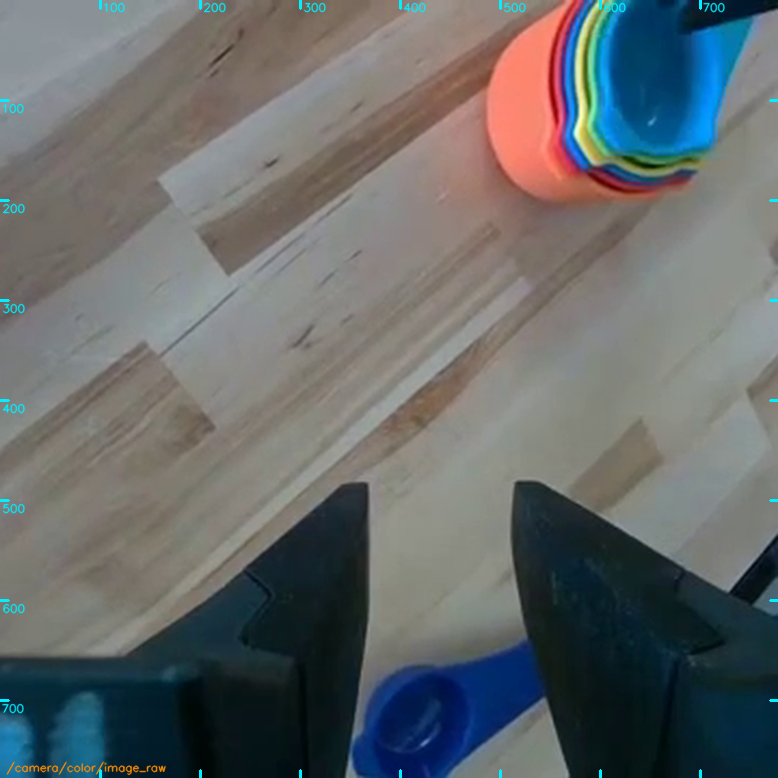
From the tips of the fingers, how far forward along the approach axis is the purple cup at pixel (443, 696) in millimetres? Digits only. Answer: 156
